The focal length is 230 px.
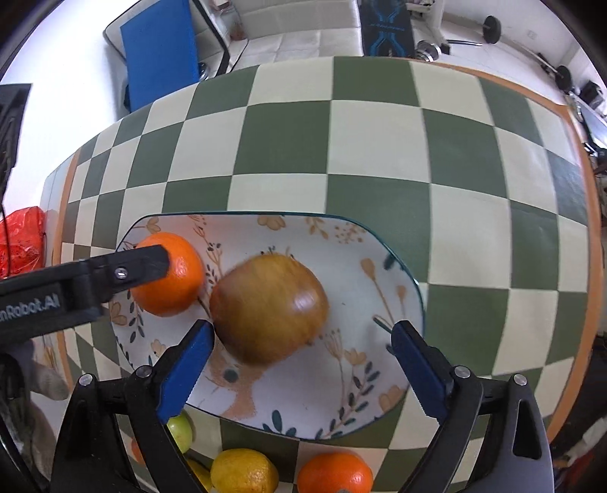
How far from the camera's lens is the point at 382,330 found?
142 mm

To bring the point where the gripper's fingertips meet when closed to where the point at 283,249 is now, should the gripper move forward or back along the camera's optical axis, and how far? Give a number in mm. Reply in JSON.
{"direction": "forward", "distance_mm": 29}

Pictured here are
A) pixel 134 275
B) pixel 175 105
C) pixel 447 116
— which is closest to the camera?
pixel 134 275

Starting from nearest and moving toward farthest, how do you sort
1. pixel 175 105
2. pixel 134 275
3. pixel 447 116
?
pixel 134 275
pixel 447 116
pixel 175 105

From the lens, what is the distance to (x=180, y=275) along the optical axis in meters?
0.14

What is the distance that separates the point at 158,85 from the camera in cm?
50.1

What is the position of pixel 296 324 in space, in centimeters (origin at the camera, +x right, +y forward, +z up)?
(-0.2, 10.9, -3.2)

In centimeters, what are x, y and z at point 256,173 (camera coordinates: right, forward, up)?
(-3.7, 18.0, 6.8)

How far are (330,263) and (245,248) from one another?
61 mm

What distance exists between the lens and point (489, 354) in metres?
0.13

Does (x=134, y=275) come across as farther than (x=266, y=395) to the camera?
No

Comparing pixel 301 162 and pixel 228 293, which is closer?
pixel 228 293

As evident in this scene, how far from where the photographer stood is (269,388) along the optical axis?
15.9 centimetres

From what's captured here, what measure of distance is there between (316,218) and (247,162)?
0.09 metres

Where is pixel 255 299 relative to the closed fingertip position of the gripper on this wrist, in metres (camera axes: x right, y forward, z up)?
(-0.023, -0.022, 0.017)

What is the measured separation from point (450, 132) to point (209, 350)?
9.29 inches

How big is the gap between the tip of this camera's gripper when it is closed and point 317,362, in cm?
4.7

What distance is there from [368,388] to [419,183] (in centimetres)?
15.2

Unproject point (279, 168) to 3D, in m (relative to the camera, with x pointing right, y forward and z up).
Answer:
(-0.018, 0.176, 0.071)

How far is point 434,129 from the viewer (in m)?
0.15

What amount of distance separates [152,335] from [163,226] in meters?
0.11

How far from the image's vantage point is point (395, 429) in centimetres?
14.5

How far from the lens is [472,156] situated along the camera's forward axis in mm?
144

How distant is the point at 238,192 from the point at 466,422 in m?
0.20

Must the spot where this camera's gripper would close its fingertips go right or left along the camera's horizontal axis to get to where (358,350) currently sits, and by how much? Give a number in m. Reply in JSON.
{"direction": "right", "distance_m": 0.038}

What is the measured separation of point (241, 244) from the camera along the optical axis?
0.17m

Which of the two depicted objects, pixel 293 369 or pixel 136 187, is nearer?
pixel 293 369
